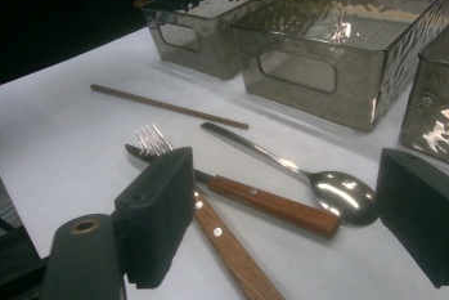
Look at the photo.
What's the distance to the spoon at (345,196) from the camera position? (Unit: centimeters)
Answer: 20 centimeters
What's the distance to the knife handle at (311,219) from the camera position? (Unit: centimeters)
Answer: 18 centimeters
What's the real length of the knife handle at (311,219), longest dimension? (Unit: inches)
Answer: 4 inches
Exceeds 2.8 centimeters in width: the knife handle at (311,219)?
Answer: no
